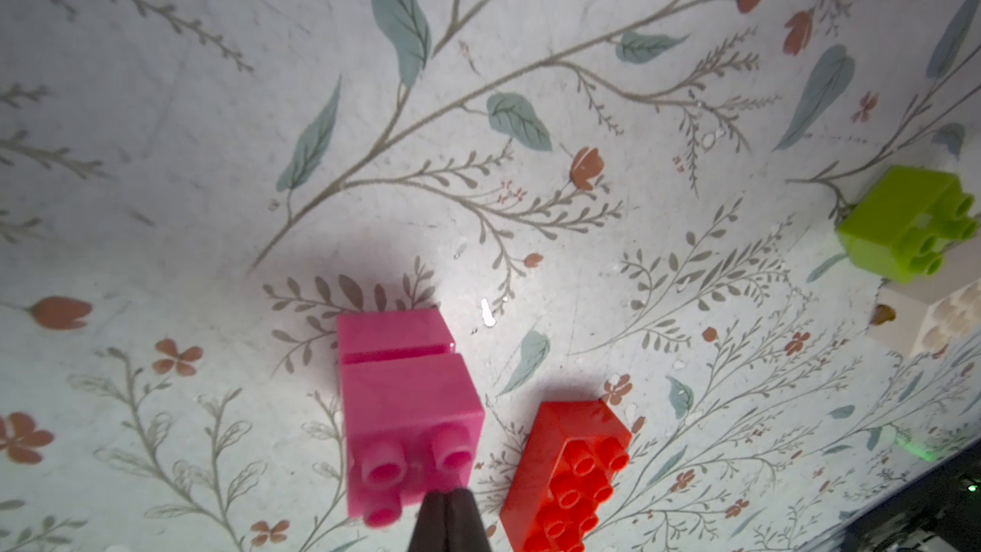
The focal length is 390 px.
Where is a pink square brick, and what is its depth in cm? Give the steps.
Pixel: (408, 333)
Edge pixels: (337, 340), (447, 328)
Size in pixels = sqrt((447 - 337)^2 + (340 - 328)^2) = 111 px
Actual size: about 3.0 cm
Depth = focal length * actual size / size in pixels = 390 * 3.0 / 111 = 10.5 cm
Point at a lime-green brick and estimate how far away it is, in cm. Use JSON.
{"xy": [908, 219], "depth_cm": 15.1}
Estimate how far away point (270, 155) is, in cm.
9.2
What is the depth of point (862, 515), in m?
0.312
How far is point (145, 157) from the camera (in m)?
0.086
